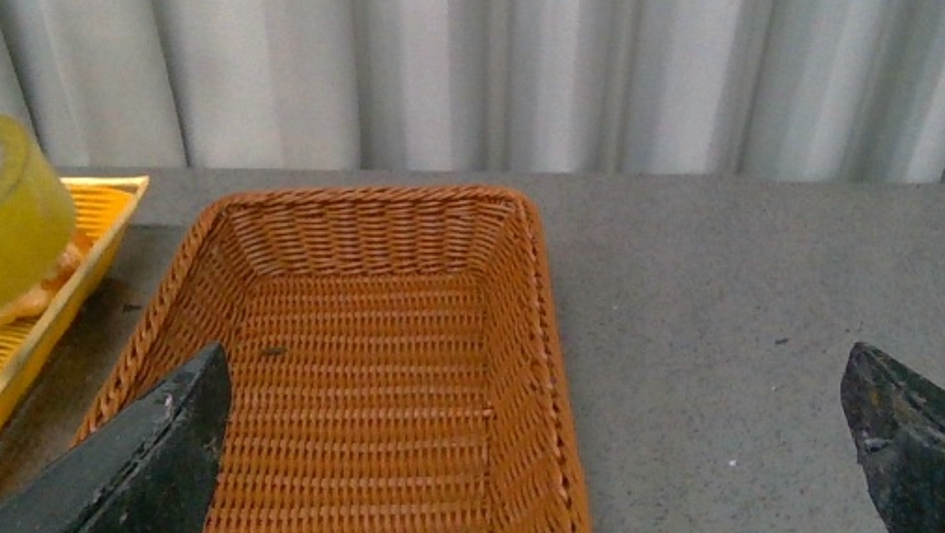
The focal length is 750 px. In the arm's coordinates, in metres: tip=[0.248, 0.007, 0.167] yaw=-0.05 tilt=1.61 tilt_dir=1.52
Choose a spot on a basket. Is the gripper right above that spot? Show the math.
Basket: pixel (398, 492)
Spot straight below the gripper: below the picture
Offset right in the picture ≈ -0.049 m
Offset up in the picture ≈ 0.197 m
Picture right, in the arm's axes = (cos(yaw), sin(yaw)) = (cos(-0.05), sin(-0.05)) = (0.999, -0.050)
Picture up, in the arm's axes = (-sin(yaw), cos(yaw)) = (0.050, 0.999)
Move = offset right * picture right + offset up * picture up = -0.049 * (0.999, -0.050) + 0.197 * (0.050, 0.999) = (-0.039, 0.199) m
New position = tip + move = (0.248, 0.007) + (-0.039, 0.199) = (0.209, 0.206) m
Length of the move = sqrt((-0.039)^2 + 0.199^2) = 0.203 m
Lined up (within 0.02 m)? 0.203 >= 0.02, so no
